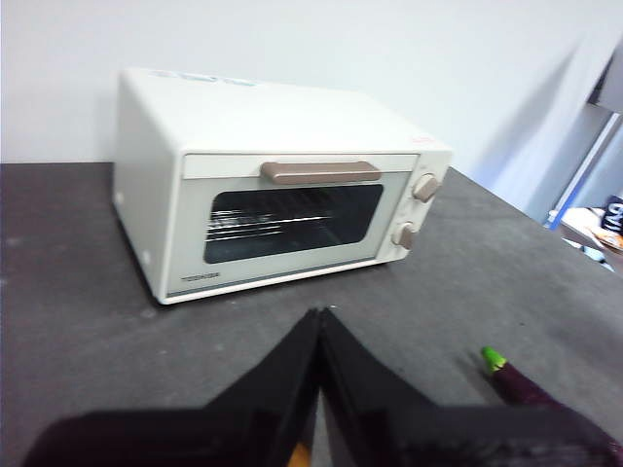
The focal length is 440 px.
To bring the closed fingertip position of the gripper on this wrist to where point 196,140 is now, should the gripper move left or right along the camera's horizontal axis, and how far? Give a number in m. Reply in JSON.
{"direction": "left", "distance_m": 0.107}

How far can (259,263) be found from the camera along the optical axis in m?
0.502

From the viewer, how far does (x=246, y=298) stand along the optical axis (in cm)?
54.8

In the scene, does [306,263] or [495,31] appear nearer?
[306,263]

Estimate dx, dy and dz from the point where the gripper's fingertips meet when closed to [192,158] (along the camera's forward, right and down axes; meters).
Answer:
(0.253, -0.109, -0.094)

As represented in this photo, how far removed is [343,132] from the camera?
50.3 cm

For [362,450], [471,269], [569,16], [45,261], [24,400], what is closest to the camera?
[362,450]

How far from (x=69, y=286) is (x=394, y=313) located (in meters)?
0.391

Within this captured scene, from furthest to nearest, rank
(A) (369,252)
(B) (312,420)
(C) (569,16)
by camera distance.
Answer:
(C) (569,16), (A) (369,252), (B) (312,420)

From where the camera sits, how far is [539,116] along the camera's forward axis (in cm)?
136.6

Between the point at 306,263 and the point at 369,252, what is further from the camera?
the point at 369,252

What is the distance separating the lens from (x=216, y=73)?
75.3cm

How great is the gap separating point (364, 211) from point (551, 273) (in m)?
0.451

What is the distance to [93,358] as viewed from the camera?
42.4 cm

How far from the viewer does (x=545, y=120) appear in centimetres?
139.9

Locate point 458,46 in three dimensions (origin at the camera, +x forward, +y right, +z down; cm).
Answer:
(101.8, 32.1, -43.1)

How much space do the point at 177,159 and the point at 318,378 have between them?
0.300 metres

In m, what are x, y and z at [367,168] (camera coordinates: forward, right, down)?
(0.468, 0.052, -0.069)

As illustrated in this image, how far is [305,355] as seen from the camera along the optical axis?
0.099 m

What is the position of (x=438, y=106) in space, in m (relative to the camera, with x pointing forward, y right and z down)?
(1.099, 0.297, -0.317)

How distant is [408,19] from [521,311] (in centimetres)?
61.1

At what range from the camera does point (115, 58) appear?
657mm

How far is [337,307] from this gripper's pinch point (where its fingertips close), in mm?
453

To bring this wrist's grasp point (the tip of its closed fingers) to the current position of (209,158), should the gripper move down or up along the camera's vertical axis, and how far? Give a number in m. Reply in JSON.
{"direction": "up", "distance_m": 0.096}

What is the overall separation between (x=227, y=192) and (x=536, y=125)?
127.5 cm

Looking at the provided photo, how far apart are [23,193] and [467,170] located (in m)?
1.127

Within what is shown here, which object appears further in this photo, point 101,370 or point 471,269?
point 471,269
